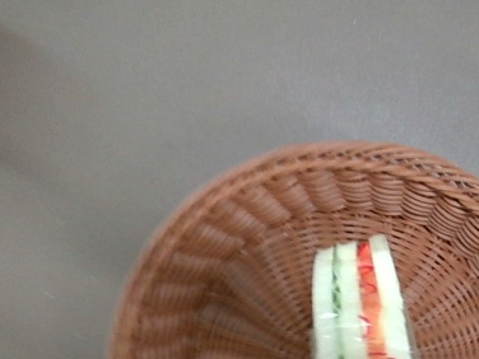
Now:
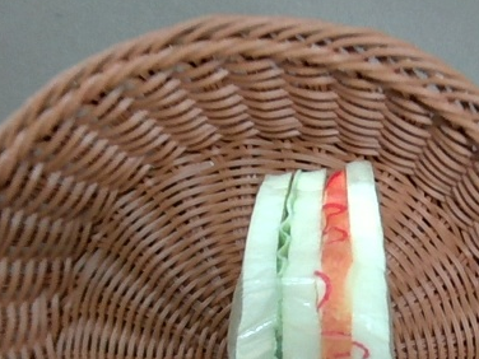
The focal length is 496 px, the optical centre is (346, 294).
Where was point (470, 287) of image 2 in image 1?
[478, 299]
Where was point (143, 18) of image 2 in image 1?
[226, 137]
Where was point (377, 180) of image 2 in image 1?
[402, 232]
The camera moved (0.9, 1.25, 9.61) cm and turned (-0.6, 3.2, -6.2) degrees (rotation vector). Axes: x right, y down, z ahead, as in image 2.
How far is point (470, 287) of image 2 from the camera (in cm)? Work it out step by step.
Match in image 1: (478, 299)
Lens distortion: small
With the camera's turn undone = (478, 299) rotated by (0.6, -3.2, 6.2) degrees = (448, 306)
Shift in x = 448 − 470 = -22 px
Pixels from centre = 448 − 346 = 102 px
Depth = (focal length × move right − pixels from centre × move ahead) ÷ shift = (496 × 0.9 − 102 × 9.61) ÷ (-22) = (446.4 − 980.22) ÷ (-22) = -533.82 ÷ (-22) = 24.3 cm
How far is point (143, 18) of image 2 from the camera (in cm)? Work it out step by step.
Match in image 1: (226, 137)
Lens distortion: small
With the camera's turn undone = (226, 137) rotated by (0.6, -3.2, 6.2) degrees = (214, 115)
Shift in y = 115 − 18 = 97 px
Pixels from centre = 115 − 294 = -179 px
Depth = (focal length × move down − pixels from centre × move ahead) ÷ shift = (496 × 1.25 − (-179) × 9.61) ÷ 97 = (620 − (-1720.19)) ÷ 97 = 2340.19 ÷ 97 = 24.1 cm
